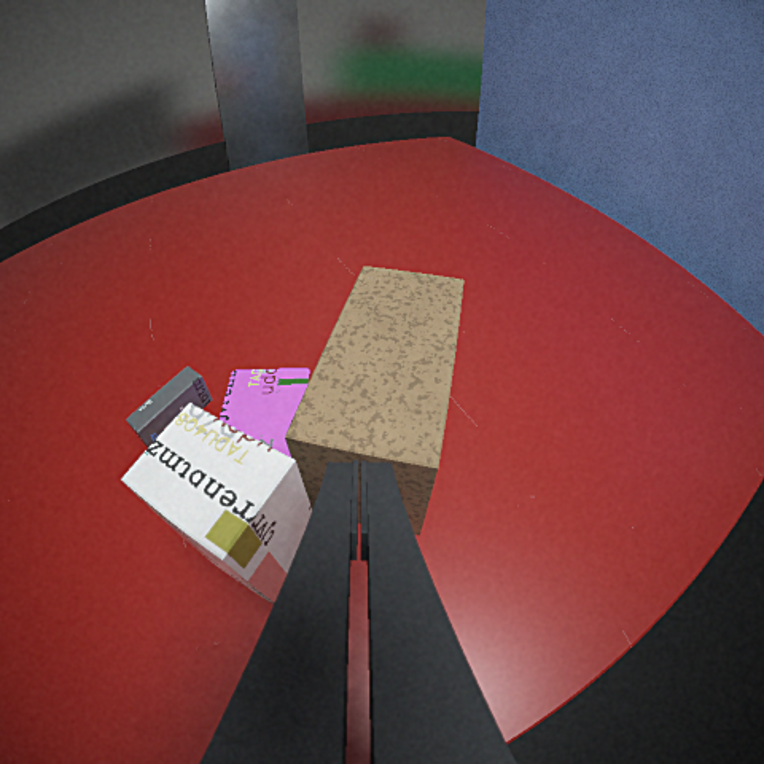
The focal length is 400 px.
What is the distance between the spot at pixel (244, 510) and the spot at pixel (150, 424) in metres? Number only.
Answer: 0.142
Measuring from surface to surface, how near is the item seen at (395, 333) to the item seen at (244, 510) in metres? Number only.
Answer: 0.016
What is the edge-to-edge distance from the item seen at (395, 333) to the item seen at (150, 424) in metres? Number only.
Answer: 0.086
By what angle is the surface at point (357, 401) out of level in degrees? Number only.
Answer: 0
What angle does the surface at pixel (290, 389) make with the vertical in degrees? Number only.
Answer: 90
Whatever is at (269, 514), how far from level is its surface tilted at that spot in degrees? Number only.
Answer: 90
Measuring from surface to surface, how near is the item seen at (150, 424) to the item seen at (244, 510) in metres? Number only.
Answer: 0.078
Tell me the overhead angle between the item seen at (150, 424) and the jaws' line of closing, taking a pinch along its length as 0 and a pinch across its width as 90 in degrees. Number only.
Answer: 55
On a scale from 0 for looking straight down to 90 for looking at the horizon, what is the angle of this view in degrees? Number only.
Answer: 42
